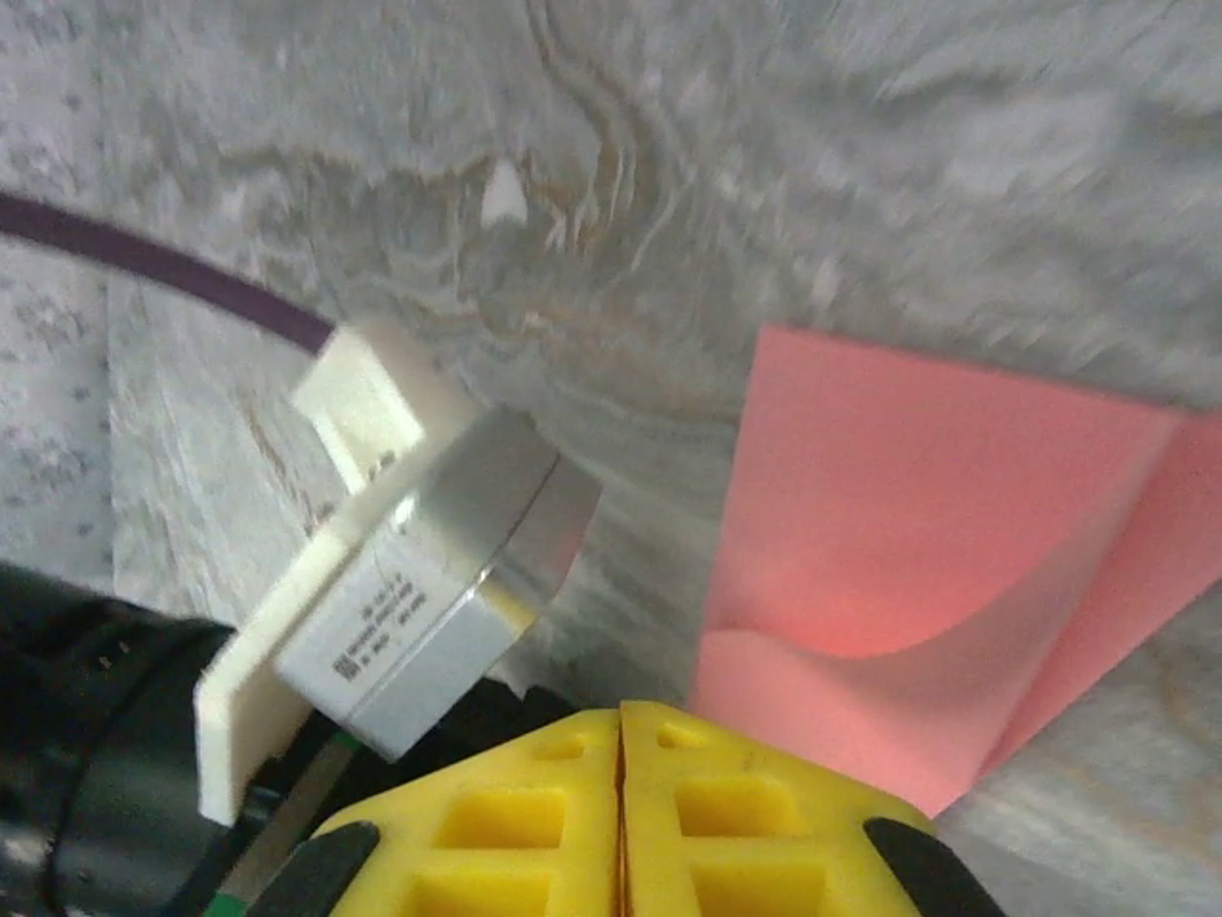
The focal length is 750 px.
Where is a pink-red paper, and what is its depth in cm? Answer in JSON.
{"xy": [957, 539], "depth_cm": 12.1}
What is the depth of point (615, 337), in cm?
17.6
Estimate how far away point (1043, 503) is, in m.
0.112
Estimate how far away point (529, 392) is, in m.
0.200
